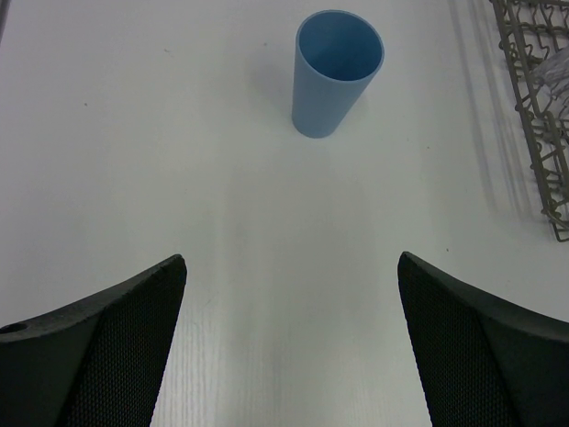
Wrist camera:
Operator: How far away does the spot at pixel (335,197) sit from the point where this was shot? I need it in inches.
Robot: About 17.0 inches from the camera.
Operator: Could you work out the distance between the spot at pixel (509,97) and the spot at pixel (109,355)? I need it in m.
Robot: Close to 0.600 meters.
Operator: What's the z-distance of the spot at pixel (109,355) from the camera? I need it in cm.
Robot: I'd estimate 8.9 centimeters.
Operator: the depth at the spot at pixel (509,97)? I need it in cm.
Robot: Around 51.3 centimeters.
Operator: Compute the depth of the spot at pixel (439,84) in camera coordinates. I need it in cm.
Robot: Roughly 50.3 centimeters from the viewpoint.
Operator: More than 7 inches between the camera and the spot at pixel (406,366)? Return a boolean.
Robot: true
